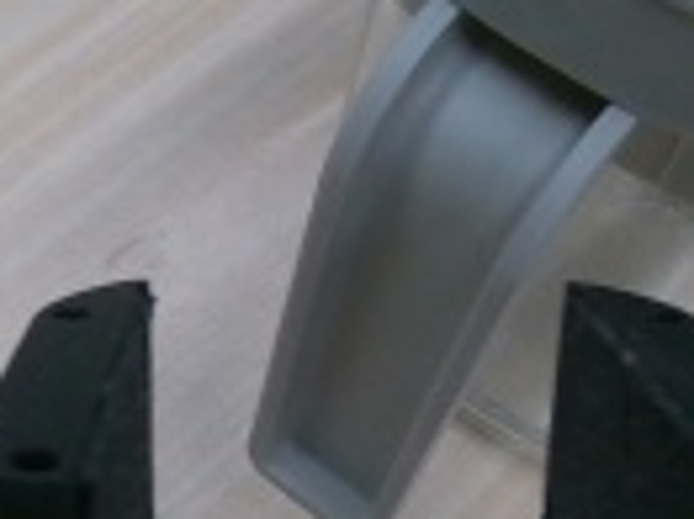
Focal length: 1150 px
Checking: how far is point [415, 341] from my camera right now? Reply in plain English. Relative to the camera, point [415, 341] sits at a depth of 11.8 centimeters.
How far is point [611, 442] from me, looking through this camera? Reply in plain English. The distance from the camera to point [611, 442] is 9.6 centimeters.
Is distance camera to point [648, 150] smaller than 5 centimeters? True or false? false
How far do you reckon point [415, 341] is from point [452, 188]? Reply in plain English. A straight line from point [415, 341] to point [452, 188] would be 1.7 centimeters long.
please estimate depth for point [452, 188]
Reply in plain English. Point [452, 188] has a depth from the camera of 11.0 centimeters.
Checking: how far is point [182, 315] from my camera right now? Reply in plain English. The distance from the camera to point [182, 315] is 19.4 centimeters.
